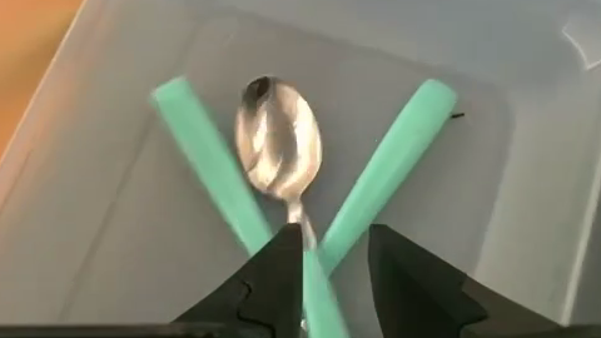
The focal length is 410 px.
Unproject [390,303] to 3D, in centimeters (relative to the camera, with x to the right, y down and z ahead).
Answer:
(1.9, 2.9, 8.7)

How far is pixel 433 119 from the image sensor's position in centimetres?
18.2

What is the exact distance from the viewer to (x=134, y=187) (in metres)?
0.196

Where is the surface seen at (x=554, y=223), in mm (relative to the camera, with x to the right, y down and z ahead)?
(116, 25, 184)

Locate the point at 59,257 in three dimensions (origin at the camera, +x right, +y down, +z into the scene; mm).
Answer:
(-116, 43, 194)

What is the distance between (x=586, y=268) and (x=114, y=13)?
270 mm

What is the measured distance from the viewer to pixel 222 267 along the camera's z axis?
188 millimetres

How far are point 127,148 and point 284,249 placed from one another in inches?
5.81

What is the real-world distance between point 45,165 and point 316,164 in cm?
14.1

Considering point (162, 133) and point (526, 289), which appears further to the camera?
point (162, 133)

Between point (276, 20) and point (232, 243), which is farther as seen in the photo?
point (276, 20)

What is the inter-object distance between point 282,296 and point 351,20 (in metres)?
0.180

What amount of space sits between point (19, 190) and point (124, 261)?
2.81 inches

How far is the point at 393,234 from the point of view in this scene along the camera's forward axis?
0.097 m

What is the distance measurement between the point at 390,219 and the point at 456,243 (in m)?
0.031

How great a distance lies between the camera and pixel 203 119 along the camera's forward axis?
183 mm

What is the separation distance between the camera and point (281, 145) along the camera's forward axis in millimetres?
181

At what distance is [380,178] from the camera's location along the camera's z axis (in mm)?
172

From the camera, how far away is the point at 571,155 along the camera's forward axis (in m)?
0.190

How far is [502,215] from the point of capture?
0.601ft
